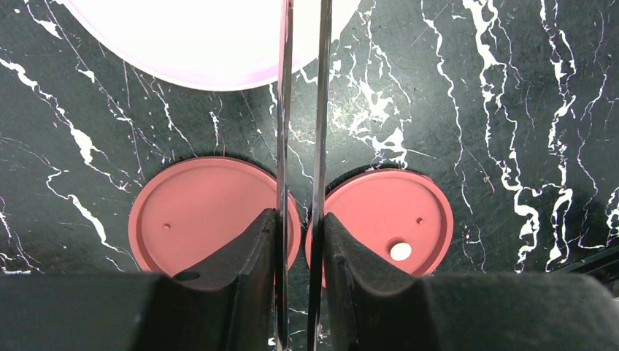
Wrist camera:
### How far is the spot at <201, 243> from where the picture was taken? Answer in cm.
It's 28.4 centimeters away.

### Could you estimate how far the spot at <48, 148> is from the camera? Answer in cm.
Approximately 23.6 centimeters.

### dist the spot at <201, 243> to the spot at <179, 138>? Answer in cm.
approx 9.7 centimeters

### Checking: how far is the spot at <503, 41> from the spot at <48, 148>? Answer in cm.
It's about 36.7 centimeters.

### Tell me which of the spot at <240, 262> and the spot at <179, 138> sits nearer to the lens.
The spot at <240, 262> is closest.

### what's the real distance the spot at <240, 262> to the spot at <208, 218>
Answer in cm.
It's about 20.2 centimeters.

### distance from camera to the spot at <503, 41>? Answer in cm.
The spot at <503, 41> sits about 25.3 centimeters away.

